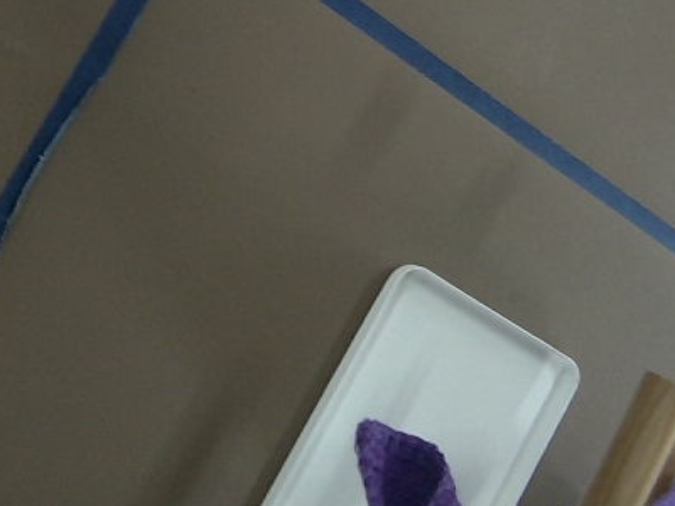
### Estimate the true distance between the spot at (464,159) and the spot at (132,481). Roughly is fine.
I'd say 19 centimeters.

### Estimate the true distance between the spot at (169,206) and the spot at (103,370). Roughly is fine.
I'd say 7 centimeters.

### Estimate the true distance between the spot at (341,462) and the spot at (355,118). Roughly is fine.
I'd say 15 centimeters.

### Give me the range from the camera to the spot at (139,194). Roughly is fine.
About 30 centimeters.

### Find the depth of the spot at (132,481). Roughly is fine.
Depth: 31 centimeters.

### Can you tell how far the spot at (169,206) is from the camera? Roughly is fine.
Depth: 30 centimeters.

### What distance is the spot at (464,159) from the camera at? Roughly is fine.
The spot at (464,159) sits about 34 centimeters away.

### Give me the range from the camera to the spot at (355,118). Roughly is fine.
That's 32 centimeters.

